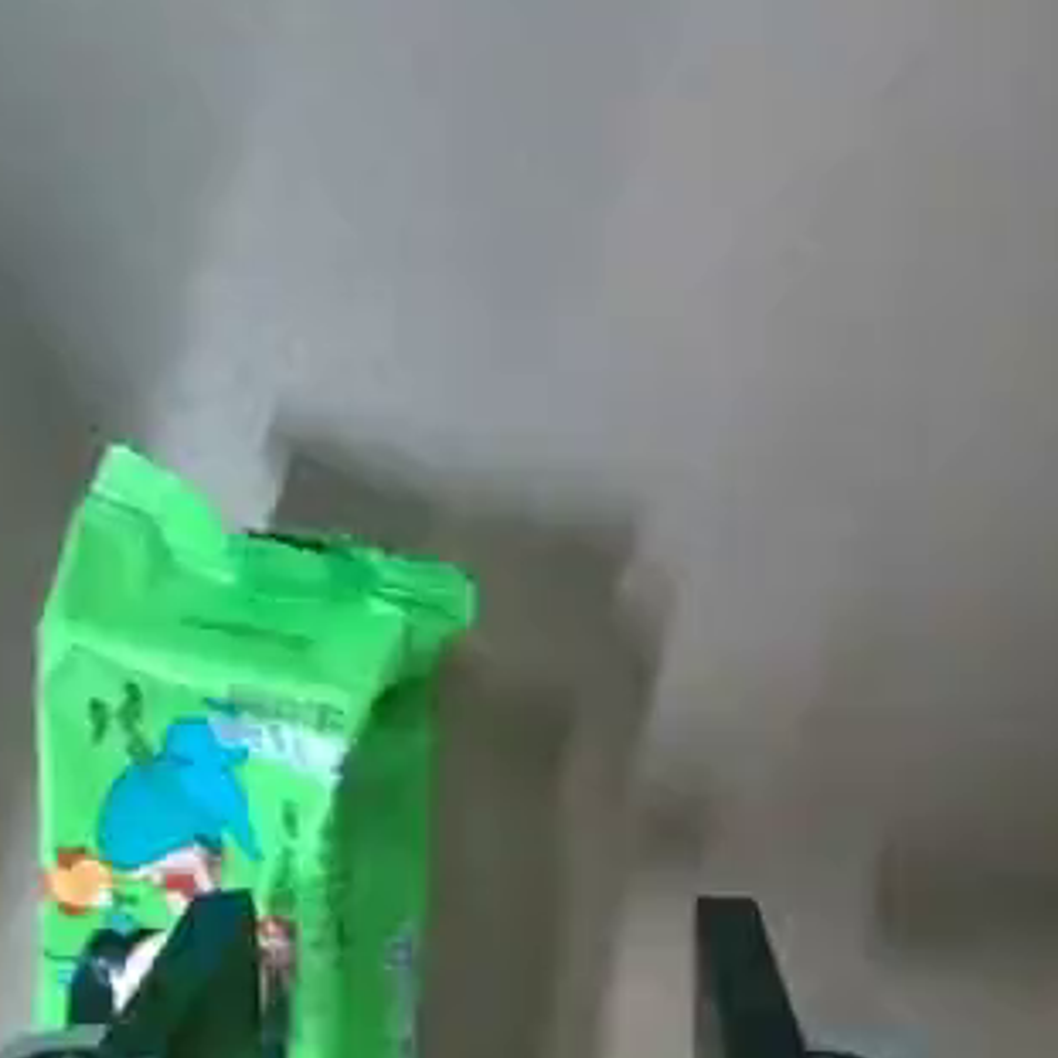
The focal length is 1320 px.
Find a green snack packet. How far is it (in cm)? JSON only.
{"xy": [233, 682], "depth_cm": 15.5}
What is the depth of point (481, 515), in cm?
18.2
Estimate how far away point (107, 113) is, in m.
0.20
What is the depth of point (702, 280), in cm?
17.0
